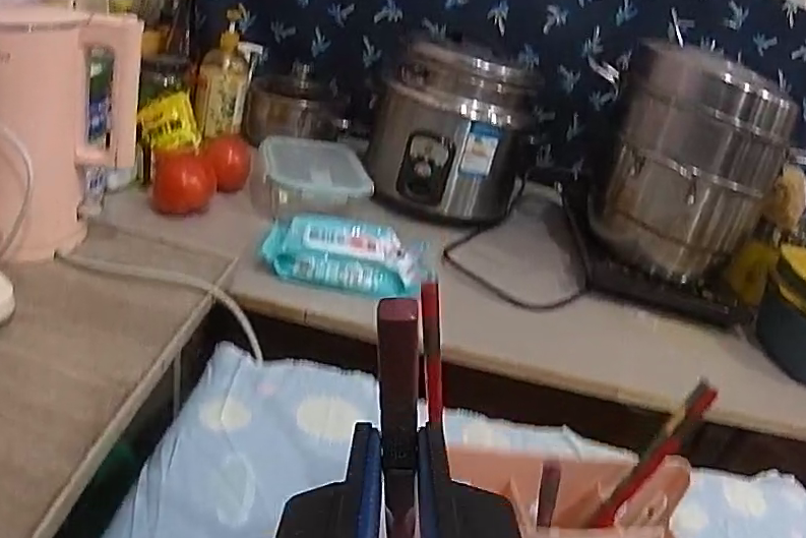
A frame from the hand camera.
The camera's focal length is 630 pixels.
**Question:** Quick one: tapping the rice cooker to move it farther from the pink kettle. left or right side, as seen in the image?
**Answer:** left

**Question:** Which direction, left or right, is a sideways-moving arm going if it passes over the pink kettle before the rice cooker?
**Answer:** right

**Question:** With fake shallow focus locked on the nearest part of the scene, which of the pink kettle or the rice cooker would look crisper?
**Answer:** the pink kettle

